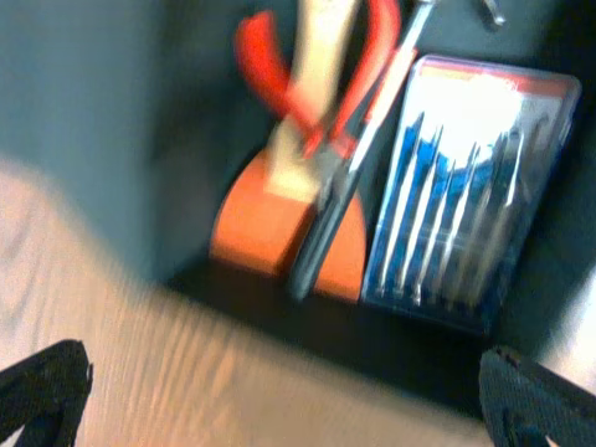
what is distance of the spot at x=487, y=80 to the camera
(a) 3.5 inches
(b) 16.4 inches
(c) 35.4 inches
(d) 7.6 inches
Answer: d
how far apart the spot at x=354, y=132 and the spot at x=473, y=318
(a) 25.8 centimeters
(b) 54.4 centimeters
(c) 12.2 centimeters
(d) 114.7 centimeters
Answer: c
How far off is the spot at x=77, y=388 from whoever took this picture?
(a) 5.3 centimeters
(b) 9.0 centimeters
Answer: b
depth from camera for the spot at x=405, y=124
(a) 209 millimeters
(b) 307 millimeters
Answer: a
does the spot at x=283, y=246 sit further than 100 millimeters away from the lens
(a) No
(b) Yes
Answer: b
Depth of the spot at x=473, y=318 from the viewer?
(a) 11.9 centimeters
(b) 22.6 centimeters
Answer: b
